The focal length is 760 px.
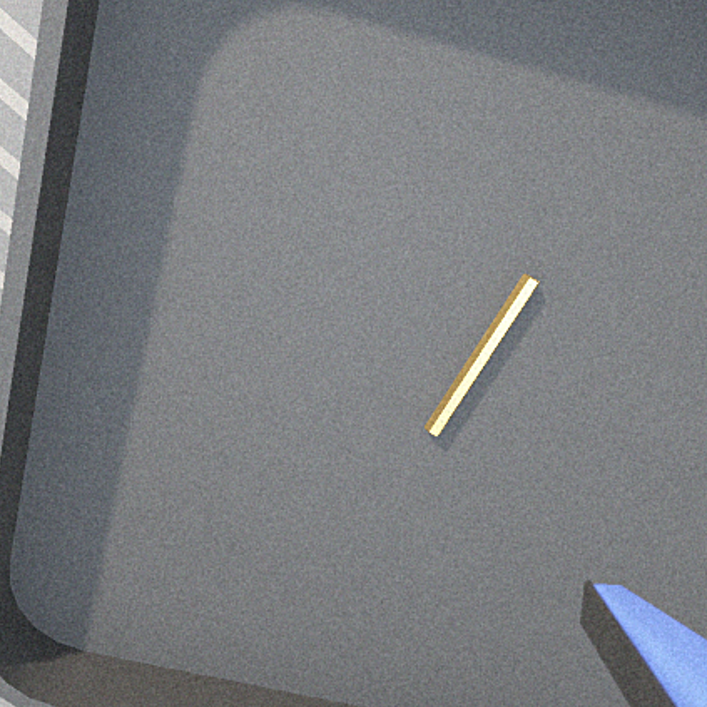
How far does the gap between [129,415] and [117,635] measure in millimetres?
62

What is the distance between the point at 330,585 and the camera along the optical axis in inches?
7.59

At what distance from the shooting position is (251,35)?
0.151 metres

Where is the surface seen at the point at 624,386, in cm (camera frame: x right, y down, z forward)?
(6.3, 0.8, 18.0)

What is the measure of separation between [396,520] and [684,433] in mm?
72

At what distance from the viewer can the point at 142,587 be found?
19.0 cm

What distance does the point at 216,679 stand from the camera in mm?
199

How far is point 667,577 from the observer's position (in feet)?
0.648

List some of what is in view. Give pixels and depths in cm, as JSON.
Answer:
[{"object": "tray", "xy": [328, 286], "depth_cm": 16.8}]

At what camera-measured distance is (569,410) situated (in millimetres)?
181

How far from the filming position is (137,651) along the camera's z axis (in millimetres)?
196

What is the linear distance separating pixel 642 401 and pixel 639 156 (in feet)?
0.187

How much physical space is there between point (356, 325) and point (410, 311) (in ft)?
0.041

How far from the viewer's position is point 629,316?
17.5cm

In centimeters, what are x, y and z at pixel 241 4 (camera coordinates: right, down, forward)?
(-2.2, -7.0, 14.9)
